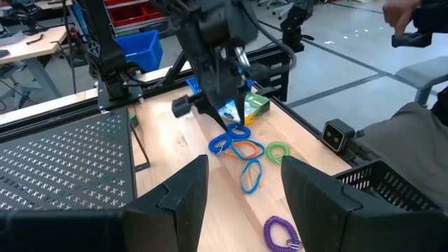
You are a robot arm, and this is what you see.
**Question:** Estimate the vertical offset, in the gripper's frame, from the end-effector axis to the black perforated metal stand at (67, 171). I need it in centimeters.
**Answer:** It's 8.8 cm down.

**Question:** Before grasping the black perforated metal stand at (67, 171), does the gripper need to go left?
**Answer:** yes

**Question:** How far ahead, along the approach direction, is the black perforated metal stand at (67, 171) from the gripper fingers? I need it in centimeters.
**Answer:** 14.3 cm or so.

